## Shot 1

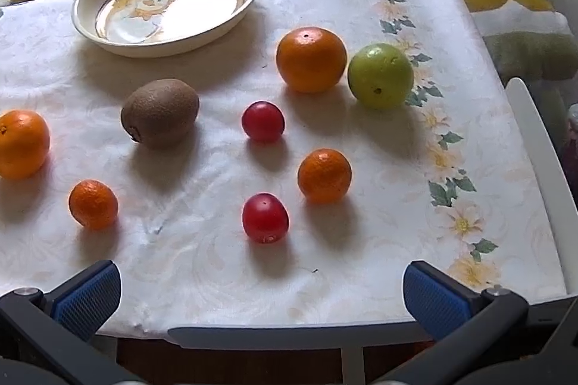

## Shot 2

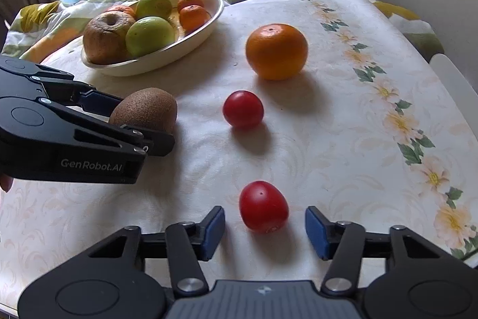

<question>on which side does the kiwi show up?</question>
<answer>Left.</answer>
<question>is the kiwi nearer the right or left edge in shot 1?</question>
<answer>Left.</answer>
